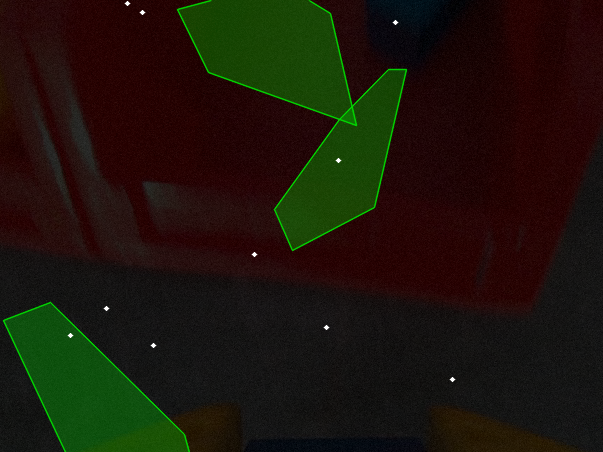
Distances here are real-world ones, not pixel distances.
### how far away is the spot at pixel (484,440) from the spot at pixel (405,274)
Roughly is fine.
7 cm

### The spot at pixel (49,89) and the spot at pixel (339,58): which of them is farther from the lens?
the spot at pixel (339,58)

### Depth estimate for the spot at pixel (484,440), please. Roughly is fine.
8 cm

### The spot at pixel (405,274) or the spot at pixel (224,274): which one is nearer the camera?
the spot at pixel (405,274)

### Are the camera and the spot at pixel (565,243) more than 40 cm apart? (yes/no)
no

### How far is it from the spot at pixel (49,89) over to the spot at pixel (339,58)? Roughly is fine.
10 cm

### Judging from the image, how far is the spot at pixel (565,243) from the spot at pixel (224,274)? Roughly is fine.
11 cm

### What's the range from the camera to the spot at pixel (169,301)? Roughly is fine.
19 cm

